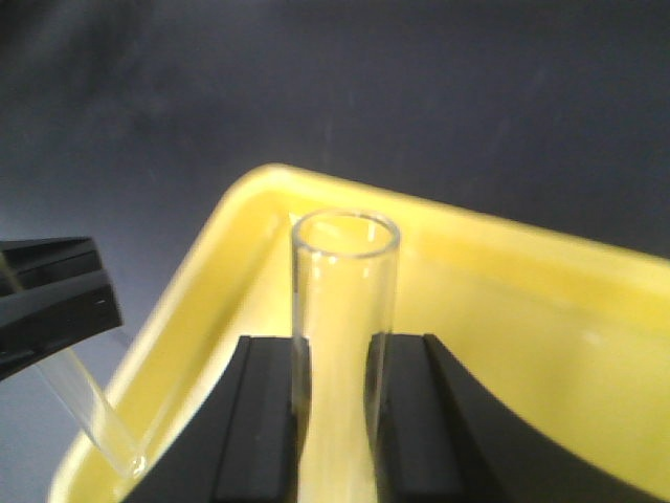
In camera coordinates, the surface at column 432, row 21 has a depth of 400 mm.
The surface at column 540, row 256 sits 248 mm from the camera.
Of the surface at column 45, row 454 and the surface at column 3, row 84, the one farther from the camera is the surface at column 3, row 84.
The image puts the surface at column 45, row 351 at a depth of 175 mm.
The camera sees the surface at column 71, row 337 at a depth of 184 mm.
From the viewpoint of this photo, the surface at column 299, row 262 is 107 mm away.
